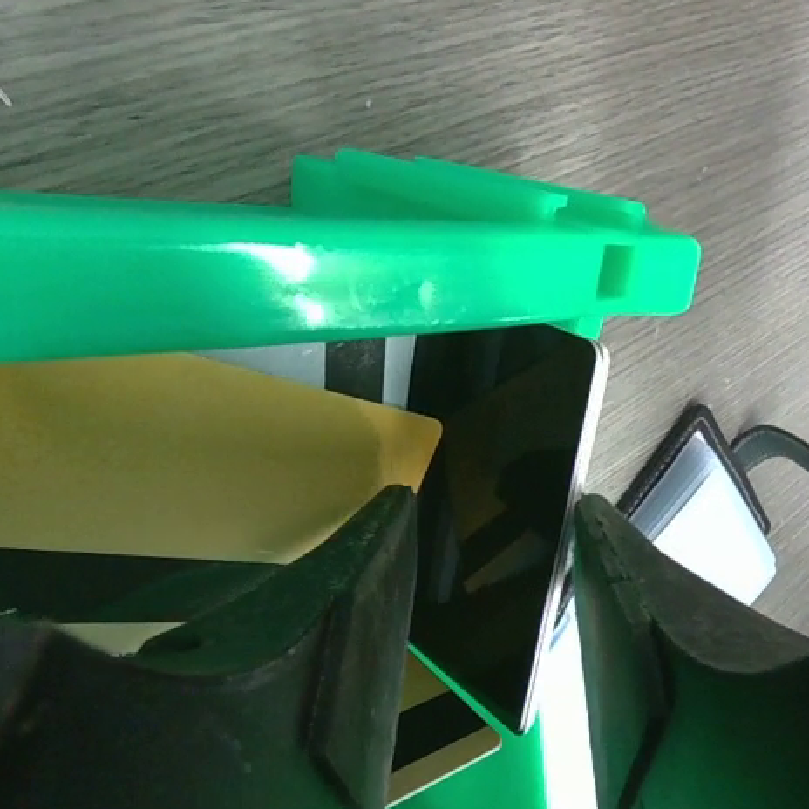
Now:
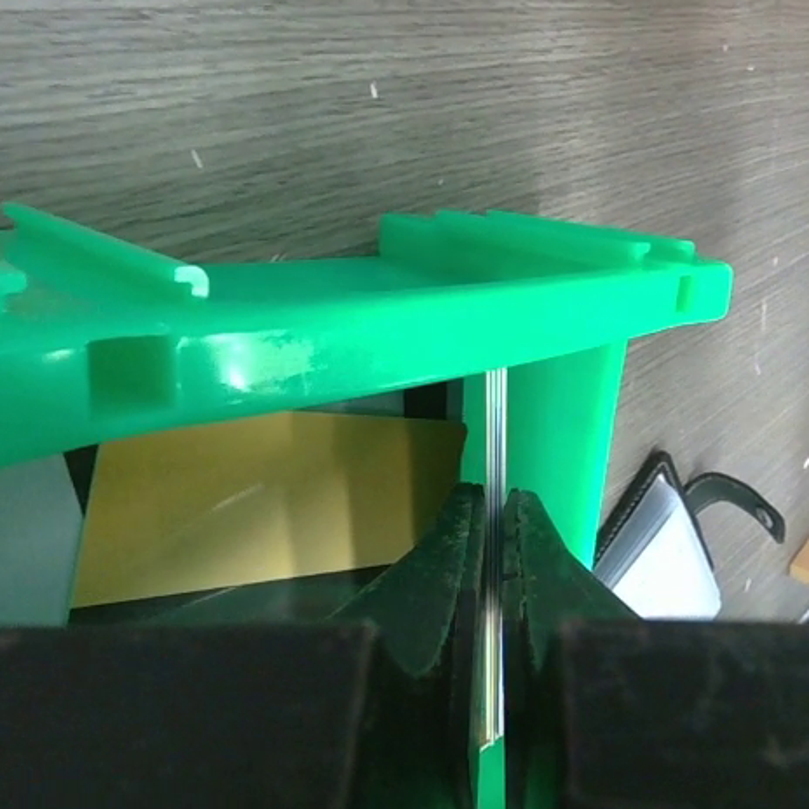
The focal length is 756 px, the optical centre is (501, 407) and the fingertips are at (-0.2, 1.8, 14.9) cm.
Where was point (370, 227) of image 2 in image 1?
[272, 167]
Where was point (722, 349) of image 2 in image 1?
[779, 283]
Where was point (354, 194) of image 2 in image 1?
[243, 126]
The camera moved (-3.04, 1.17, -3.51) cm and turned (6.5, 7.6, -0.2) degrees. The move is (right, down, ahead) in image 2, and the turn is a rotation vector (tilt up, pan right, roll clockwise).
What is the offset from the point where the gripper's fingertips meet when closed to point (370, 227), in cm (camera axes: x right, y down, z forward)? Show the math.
In image 1: (272, 167)
Lens distortion: small
Without the rotation = (272, 167) rotated by (-6.5, -7.6, 0.2) degrees = (167, 248)
Disparity in x = 167 - 370 = -203 px
Pixels from centre = 167 - 501 = -334 px
Depth = (focal length * move right - pixels from centre * move ahead) / disparity = (756 * (-3.04) - (-334) * (-3.51)) / (-203) = (-2298.24 - 1172.34) / (-203) = -3470.58 / (-203) = 17.1 cm
Right of the camera = (x - centre x) * depth / focal length = (370 - 501) * 17.1 / 756 = -3.0 cm
Down from the camera = (y - centre y) * depth / focal length = (227 - 407) * 17.1 / 756 = -4.1 cm
Offset = (right, down, depth) - fingertips = (-3.0, -4.1, 17.1) - (-0.2, 1.8, 14.9) = (-2.8, -5.9, 2.2) cm
If I closed now, would that point be between the fingertips? no
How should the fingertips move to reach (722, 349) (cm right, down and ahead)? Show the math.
In image 1: (779, 283)
Lens distortion: small
Without the rotation = (779, 283) rotated by (-6.5, -7.6, 0.2) degrees = (668, 374)
Disparity in x = 668 - 722 = -54 px
Pixels from centre = 668 - 501 = 167 px
Depth = (focal length * move right - pixels from centre * move ahead) / disparity = (756 * (-3.04) - 167 * (-3.51)) / (-54) = (-2298.24 - (-586.17)) / (-54) = -1712.07 / (-54) = 31.7 cm
Right of the camera = (x - centre x) * depth / focal length = (722 - 501) * 31.7 / 756 = 9.3 cm
Down from the camera = (y - centre y) * depth / focal length = (349 - 407) * 31.7 / 756 = -2.4 cm
Offset = (right, down, depth) - fingertips = (9.3, -2.4, 31.7) - (-0.2, 1.8, 14.9) = (9.5, -4.2, 16.8) cm
If I closed now, would that point be between the fingertips? no
